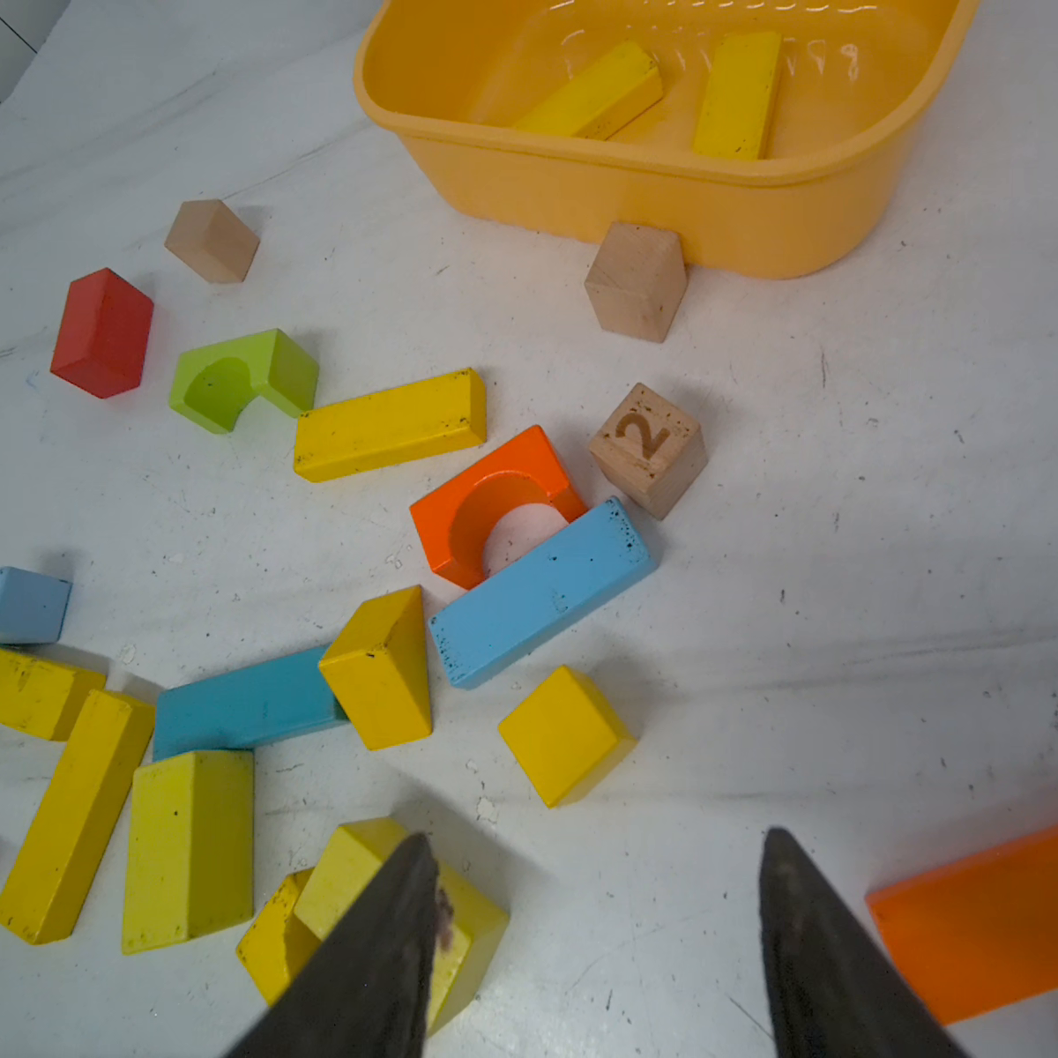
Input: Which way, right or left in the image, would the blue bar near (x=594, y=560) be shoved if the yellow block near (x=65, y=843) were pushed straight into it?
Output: right
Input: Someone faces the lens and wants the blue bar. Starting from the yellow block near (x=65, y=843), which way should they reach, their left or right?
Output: left
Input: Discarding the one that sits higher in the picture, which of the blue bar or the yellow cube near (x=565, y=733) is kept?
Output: the yellow cube
